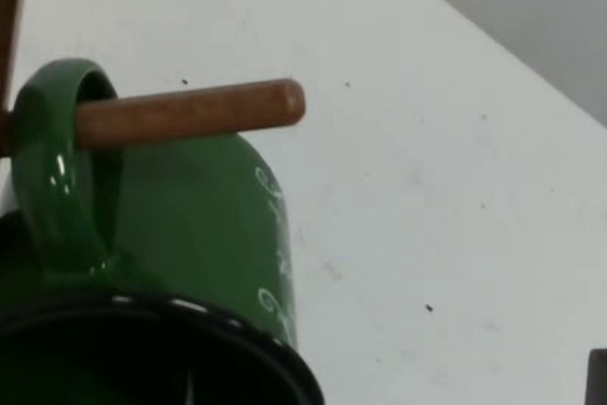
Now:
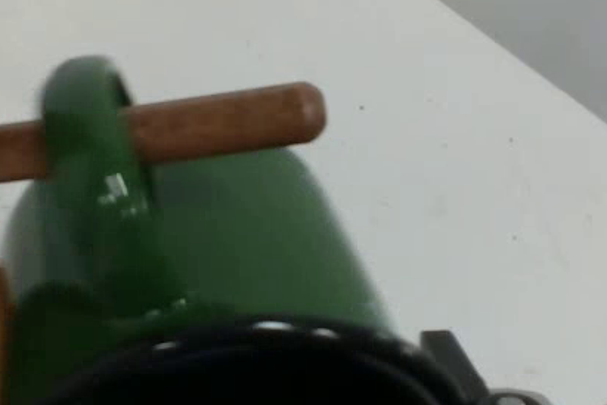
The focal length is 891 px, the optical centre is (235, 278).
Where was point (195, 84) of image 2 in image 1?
[195, 60]
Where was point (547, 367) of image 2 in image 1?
[502, 322]
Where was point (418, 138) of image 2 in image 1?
[398, 113]
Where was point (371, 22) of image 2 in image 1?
[359, 3]
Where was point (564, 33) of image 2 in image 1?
[548, 11]
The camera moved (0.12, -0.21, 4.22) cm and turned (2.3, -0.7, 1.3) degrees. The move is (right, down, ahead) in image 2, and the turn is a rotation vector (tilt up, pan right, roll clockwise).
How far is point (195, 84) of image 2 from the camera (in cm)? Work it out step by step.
Same point in image 1: (195, 60)
Lens distortion: small
With the camera's turn undone = (195, 60) rotated by (-2.3, 0.7, -1.3) degrees = (202, 98)
Parallax in y = 98 - 84 = 14 px
Pixels from centre = 98 - 278 = -180 px
Depth = (focal length * move down - pixels from centre * move ahead) / parallax = (891 * (-0.21) - (-180) * 4.22) / 14 = (-187.11 - (-759.6)) / 14 = 572.49 / 14 = 40.9 cm
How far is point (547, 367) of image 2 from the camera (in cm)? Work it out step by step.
Same point in image 1: (502, 322)
Lens distortion: small
With the camera's turn undone = (502, 322) rotated by (-2.3, 0.7, -1.3) degrees = (516, 352)
Parallax in x = 516 - 547 = -31 px
Pixels from centre = 516 - 235 = 281 px
Depth = (focal length * move right - pixels from centre * move ahead) / parallax = (891 * 0.12 - 281 * 4.22) / (-31) = (106.92 - 1185.82) / (-31) = -1078.9 / (-31) = 34.8 cm
